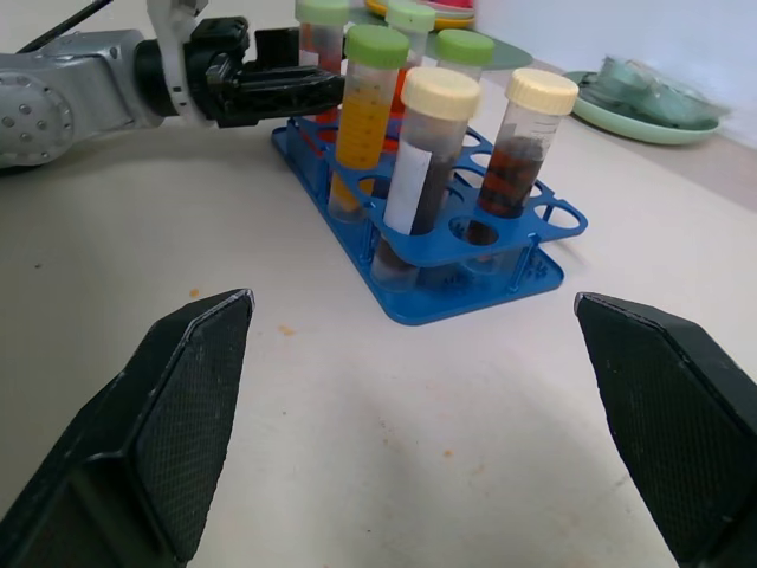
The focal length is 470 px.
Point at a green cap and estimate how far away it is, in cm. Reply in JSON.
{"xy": [374, 46], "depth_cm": 24.4}
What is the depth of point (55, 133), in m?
0.28
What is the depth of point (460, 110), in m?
0.20
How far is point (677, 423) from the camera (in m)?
0.07
